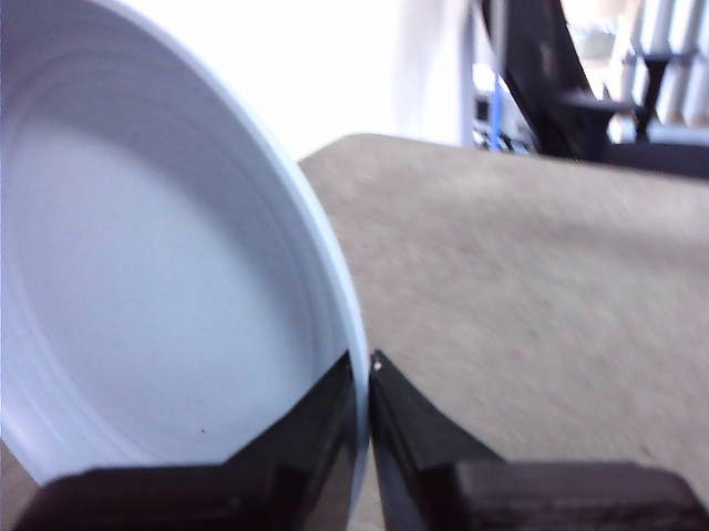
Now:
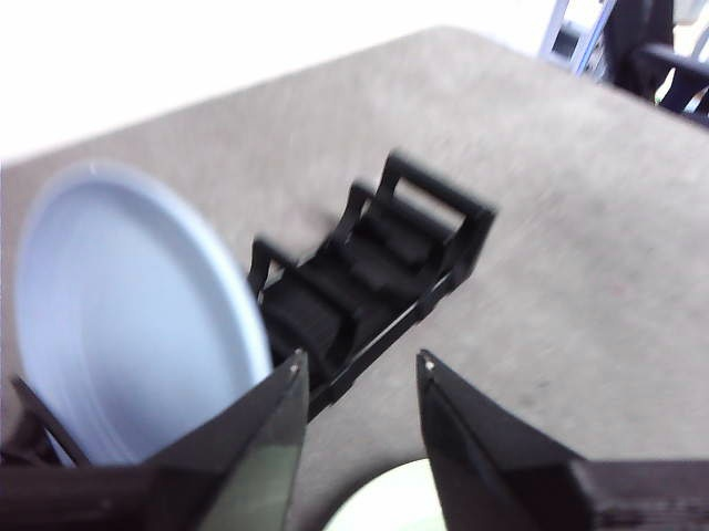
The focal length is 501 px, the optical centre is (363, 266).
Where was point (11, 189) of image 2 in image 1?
out of view
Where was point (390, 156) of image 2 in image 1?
hidden
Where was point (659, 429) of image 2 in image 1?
hidden
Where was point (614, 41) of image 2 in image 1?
[523, 98]
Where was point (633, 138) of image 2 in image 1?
[528, 194]
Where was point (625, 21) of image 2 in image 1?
[531, 80]
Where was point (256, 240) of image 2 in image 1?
hidden
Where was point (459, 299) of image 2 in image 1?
hidden
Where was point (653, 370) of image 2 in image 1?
[553, 433]
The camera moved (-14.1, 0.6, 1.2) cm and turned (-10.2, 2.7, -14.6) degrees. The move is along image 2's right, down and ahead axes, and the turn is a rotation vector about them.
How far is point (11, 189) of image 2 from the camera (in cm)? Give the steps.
In image 1: out of view, so can't triangulate
Depth by eye ≈ 48.4 cm
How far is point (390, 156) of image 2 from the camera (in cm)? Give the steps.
In image 1: hidden, so can't triangulate
Depth by eye ≈ 47.5 cm
